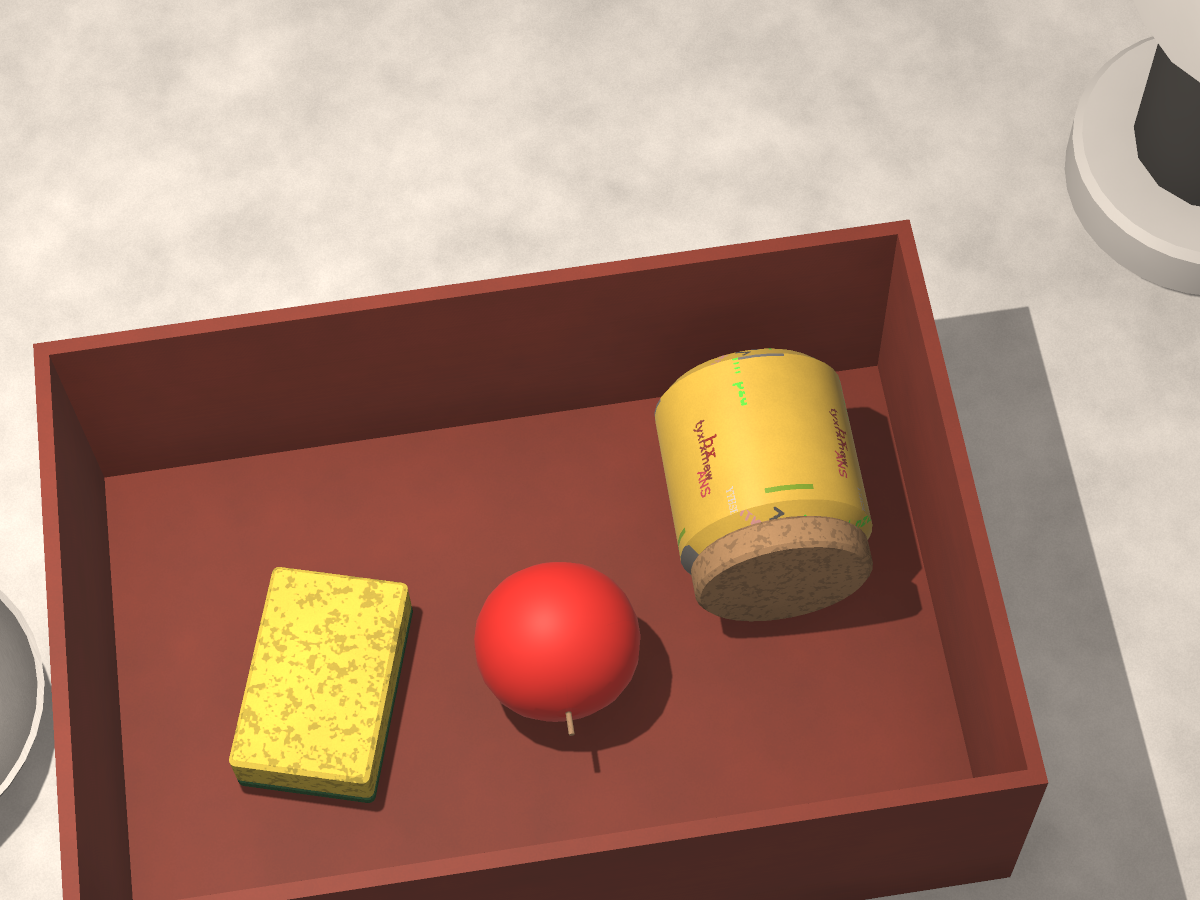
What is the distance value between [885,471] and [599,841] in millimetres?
278

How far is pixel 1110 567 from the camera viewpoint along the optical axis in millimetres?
1132

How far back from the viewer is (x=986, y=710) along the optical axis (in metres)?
1.031

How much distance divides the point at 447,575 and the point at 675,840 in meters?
0.226

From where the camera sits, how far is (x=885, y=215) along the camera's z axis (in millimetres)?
1221

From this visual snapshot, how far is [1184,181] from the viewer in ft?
3.830

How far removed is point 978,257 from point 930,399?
0.575ft

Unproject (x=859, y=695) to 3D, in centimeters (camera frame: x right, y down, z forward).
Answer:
(11.5, 10.9, 110.3)

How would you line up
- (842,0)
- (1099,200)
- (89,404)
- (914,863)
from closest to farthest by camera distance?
(914,863), (89,404), (1099,200), (842,0)

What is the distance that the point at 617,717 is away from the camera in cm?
110.1

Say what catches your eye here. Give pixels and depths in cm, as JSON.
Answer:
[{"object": "sponge", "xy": [322, 685], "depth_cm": 108.1}]

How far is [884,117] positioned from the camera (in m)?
1.247

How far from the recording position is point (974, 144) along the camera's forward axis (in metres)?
1.238

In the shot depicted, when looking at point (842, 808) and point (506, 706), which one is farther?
point (506, 706)

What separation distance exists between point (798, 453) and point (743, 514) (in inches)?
1.44

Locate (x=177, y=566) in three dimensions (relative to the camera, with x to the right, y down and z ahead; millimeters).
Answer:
(-193, 53, 1140)

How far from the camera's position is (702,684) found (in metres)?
1.107

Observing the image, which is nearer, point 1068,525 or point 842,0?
point 1068,525
